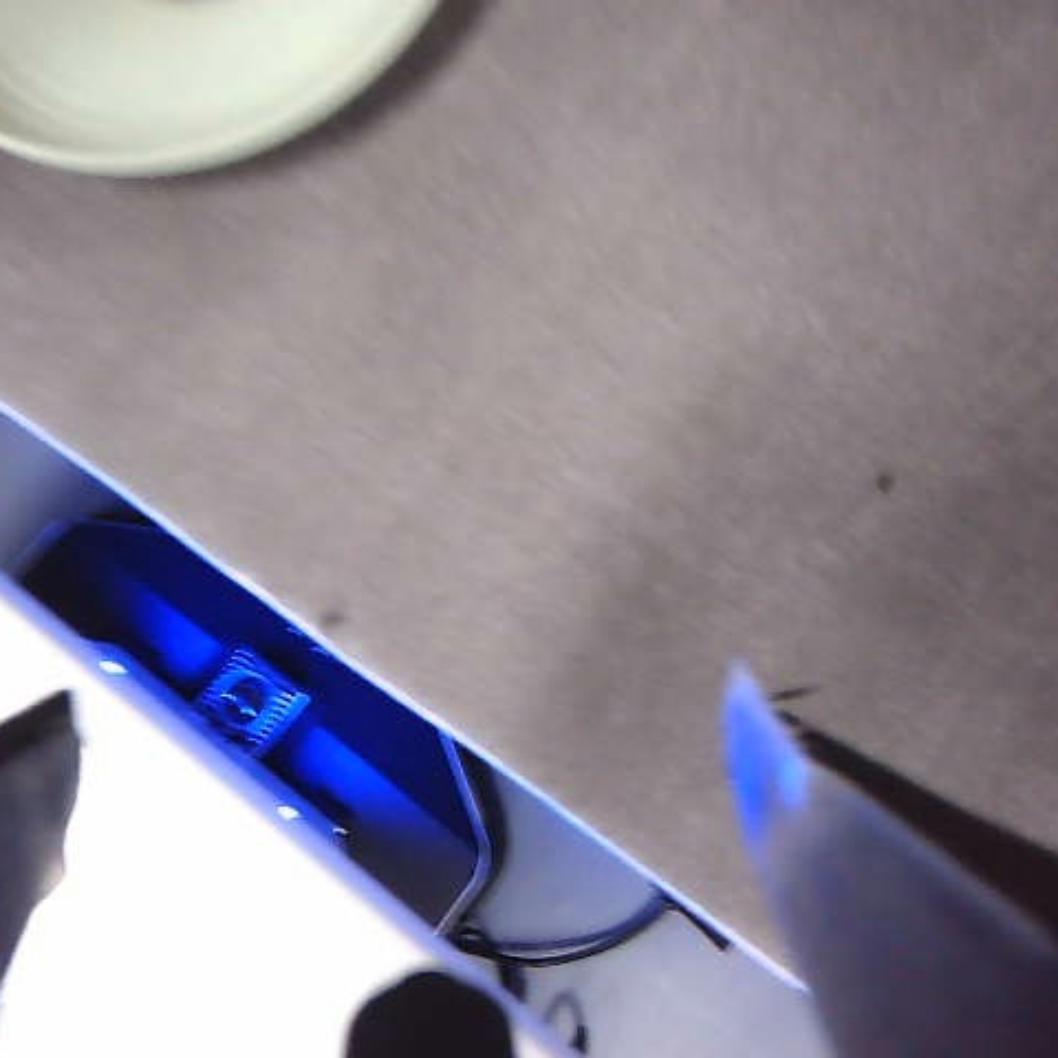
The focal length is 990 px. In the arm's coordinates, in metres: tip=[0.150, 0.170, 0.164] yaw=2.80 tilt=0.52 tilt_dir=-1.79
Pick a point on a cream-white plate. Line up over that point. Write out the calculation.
Cream-white plate: pixel (91, 87)
Where the gripper would land: (447, 694)
Gap right in the picture ~ -0.113 m
Gap up in the picture ~ 0.188 m
Picture right, in the arm's axes = (cos(yaw), sin(yaw)) = (cos(2.80), sin(2.80)) = (-0.942, 0.335)
Picture up, in the arm's axes = (-sin(yaw), cos(yaw)) = (-0.335, -0.942)
Move = gap right * picture right + gap up * picture up = -0.113 * (-0.942, 0.335) + 0.188 * (-0.335, -0.942) = (0.043, -0.215) m
Goal = tip + move = (0.150, 0.170) + (0.043, -0.215) = (0.193, -0.045) m
Length of the move = sqrt(0.043**2 + (-0.215)**2) = 0.219 m
Lined up before moving (within 0.02 m)? 0.219 >= 0.02, so no
